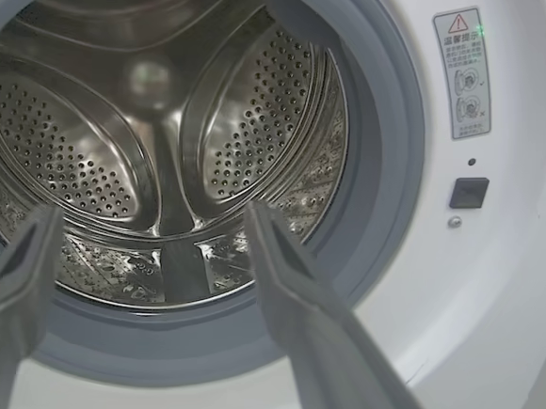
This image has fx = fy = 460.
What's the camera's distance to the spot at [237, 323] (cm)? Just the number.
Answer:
39.7
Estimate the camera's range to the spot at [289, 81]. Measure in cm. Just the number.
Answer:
68.1
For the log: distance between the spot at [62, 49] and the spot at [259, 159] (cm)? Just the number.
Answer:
32.5
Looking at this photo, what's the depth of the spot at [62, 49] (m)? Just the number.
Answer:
0.566
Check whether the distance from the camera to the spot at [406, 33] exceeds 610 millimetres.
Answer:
No.
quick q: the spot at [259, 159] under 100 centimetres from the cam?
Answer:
Yes.
